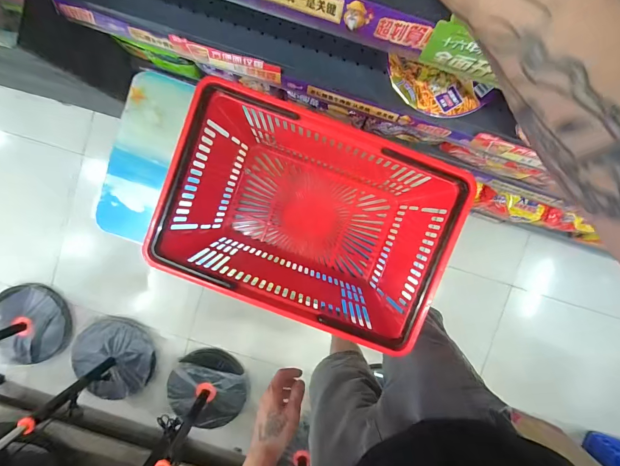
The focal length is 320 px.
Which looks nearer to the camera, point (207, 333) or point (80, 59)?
point (80, 59)

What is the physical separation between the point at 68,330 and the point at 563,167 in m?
1.797

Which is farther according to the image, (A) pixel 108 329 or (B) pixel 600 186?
(A) pixel 108 329

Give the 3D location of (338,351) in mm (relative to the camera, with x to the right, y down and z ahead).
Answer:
(91, 383, 1027)

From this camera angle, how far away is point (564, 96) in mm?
159

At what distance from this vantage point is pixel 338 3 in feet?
1.063

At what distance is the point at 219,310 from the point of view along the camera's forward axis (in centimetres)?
137.9

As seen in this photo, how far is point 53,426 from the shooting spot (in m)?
1.112

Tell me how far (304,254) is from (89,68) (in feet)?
2.249

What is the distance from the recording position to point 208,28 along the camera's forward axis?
0.584 meters

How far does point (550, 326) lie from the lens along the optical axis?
5.114 feet

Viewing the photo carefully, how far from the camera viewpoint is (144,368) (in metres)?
1.346

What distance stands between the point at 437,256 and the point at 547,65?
40.4cm

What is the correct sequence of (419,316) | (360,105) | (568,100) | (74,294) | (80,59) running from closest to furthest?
1. (568,100)
2. (419,316)
3. (360,105)
4. (80,59)
5. (74,294)

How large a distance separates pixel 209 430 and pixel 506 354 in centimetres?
158.1

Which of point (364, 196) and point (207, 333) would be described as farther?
point (207, 333)

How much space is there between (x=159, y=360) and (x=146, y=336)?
0.389 ft

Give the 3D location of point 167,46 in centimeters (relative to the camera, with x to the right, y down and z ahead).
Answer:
(-26.6, -34.7, 59.5)

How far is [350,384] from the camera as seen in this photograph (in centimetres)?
68.5

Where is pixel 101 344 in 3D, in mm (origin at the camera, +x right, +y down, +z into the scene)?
(-866, 463, 1330)

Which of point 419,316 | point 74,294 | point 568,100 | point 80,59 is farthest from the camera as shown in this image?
point 74,294

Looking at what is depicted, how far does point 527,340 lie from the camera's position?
1.673m

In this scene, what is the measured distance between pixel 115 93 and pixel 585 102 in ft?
3.299
